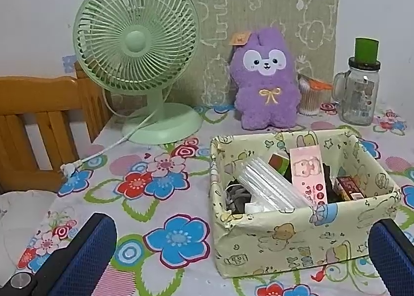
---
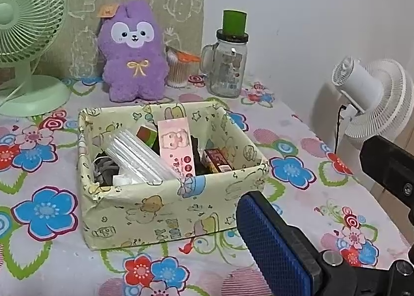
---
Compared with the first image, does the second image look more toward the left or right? right
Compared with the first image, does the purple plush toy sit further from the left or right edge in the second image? right
